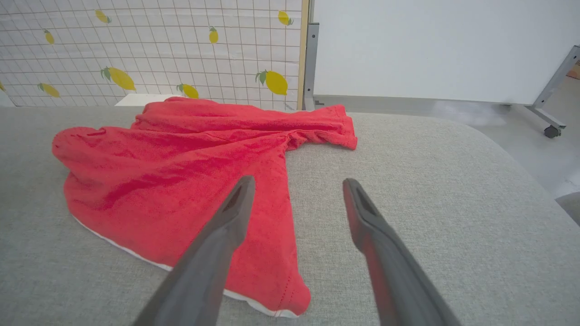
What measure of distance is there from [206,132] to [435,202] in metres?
0.26

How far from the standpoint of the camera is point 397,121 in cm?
36.5

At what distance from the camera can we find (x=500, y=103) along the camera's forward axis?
3.456ft

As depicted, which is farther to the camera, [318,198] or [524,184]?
[524,184]

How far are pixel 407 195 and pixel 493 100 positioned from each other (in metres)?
1.21

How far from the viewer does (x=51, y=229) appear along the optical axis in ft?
0.62

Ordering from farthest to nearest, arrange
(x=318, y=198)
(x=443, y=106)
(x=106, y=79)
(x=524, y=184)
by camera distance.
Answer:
(x=443, y=106) > (x=106, y=79) > (x=524, y=184) > (x=318, y=198)

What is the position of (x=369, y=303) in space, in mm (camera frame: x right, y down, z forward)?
(56, 102, 160)

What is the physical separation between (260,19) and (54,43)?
73.5 centimetres

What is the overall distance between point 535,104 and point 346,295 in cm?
150.0

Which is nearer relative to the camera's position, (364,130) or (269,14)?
(364,130)

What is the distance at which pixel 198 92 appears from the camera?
853mm

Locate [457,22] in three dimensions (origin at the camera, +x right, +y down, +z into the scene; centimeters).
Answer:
(63.8, -53.8, 83.0)

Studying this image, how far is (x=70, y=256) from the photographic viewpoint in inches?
6.87

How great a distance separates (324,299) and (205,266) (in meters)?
0.13

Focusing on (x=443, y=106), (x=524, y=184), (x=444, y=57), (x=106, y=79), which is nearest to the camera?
(x=524, y=184)

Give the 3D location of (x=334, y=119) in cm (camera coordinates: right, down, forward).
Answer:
(6.1, -5.9, 30.8)

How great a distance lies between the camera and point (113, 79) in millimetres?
823

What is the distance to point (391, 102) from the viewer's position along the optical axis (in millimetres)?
1082

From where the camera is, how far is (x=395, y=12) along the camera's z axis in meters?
0.82

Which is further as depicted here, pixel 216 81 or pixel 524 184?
pixel 216 81

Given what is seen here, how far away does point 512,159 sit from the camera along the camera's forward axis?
310 millimetres

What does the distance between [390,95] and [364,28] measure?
32.7cm
